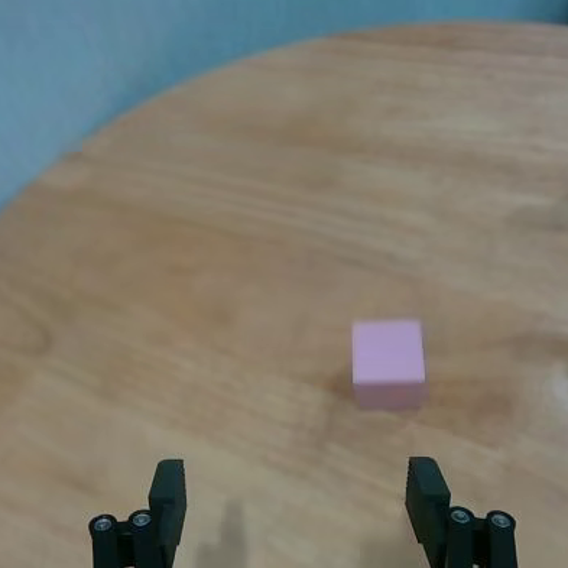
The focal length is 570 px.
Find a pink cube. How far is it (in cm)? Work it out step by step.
Position in the image: (388, 356)
Endpoints: (388, 321), (388, 409)
Size in pixels = 409 - 321 = 88 px
Actual size: about 4.1 cm
Distance = focal length * actual size / size in pixels = 570 * 4.1 / 88 = 26.6 cm
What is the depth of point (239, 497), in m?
0.257
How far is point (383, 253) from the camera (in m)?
0.313
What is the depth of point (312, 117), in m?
0.384
